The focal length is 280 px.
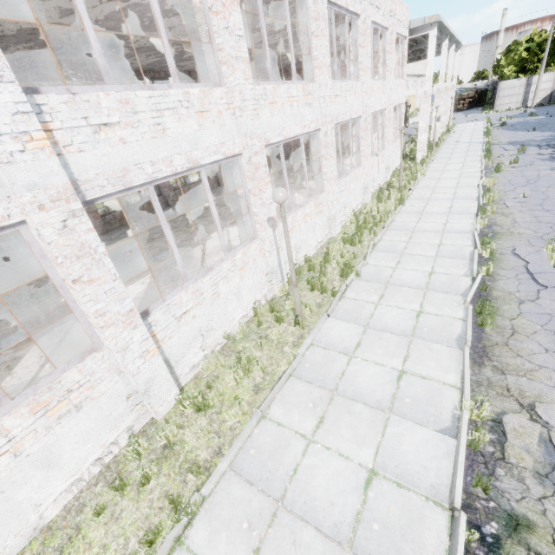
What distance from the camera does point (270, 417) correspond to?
507 cm

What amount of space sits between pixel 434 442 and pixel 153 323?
510cm

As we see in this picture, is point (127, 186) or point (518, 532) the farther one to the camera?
point (127, 186)

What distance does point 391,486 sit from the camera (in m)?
3.87

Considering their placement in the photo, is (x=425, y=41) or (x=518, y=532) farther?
(x=425, y=41)

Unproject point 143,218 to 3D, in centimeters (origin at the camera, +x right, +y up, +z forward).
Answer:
(-726, 317, 1504)

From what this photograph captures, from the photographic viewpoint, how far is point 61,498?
14.1 ft

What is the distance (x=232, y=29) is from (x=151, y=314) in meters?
5.87

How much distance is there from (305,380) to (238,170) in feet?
17.0

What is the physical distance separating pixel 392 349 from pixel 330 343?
1306mm

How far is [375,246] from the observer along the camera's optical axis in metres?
10.2

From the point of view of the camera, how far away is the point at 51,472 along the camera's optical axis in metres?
4.15

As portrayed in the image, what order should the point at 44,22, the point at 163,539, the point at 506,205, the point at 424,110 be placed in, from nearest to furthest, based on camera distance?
the point at 163,539, the point at 44,22, the point at 506,205, the point at 424,110

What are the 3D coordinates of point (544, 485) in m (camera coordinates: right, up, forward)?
(3.46, -2.70, 3.61)

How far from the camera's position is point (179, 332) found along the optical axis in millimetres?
5781

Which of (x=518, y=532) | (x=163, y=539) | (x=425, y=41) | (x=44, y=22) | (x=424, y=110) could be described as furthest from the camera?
(x=425, y=41)

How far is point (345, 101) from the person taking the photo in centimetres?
1100

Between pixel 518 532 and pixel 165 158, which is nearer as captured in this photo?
pixel 518 532

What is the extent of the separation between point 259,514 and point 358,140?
567 inches

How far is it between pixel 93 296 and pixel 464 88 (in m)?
71.7

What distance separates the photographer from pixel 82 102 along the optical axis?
3.82 m

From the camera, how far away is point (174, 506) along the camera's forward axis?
13.0 ft

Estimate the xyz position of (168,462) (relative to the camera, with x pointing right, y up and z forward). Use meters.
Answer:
(-1.84, -3.12, 4.68)
